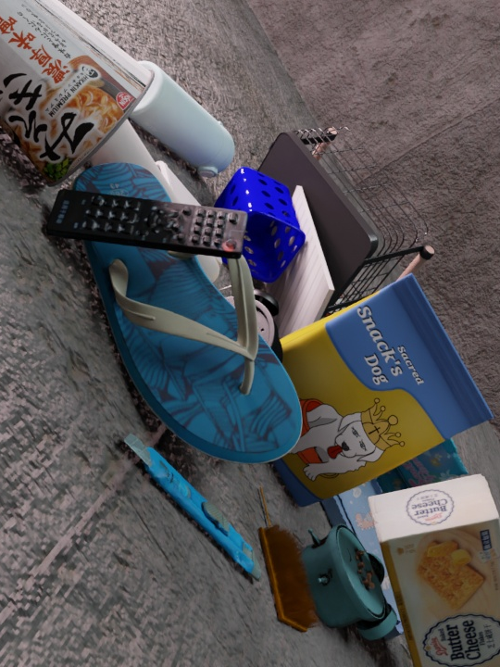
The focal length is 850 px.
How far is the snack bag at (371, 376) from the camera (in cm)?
82.0
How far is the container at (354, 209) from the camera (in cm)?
114.7
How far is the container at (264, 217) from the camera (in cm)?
105.8
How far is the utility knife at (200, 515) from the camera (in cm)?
62.7
